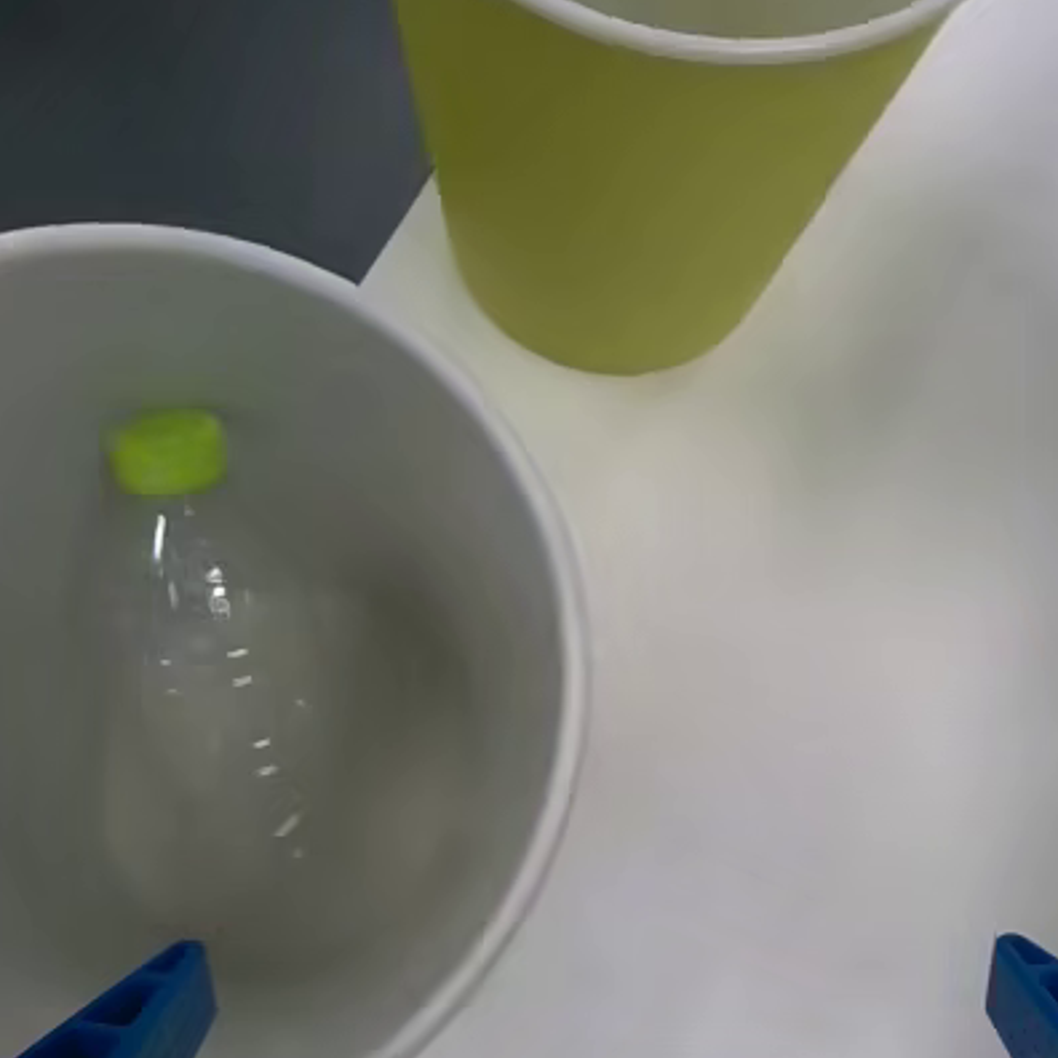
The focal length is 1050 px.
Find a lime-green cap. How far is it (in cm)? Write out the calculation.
Position in the image: (156, 455)
Edge pixels: (108, 452), (225, 452)
Span in the image = 225 - 108 = 117 px
Physical span ~ 3.2 cm
Distance from the camera = focal length * physical span / span in the image = 1050 * 3.2 / 117 = 28.7 cm
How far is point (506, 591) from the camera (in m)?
0.279
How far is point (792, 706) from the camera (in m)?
0.471
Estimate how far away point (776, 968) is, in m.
0.447
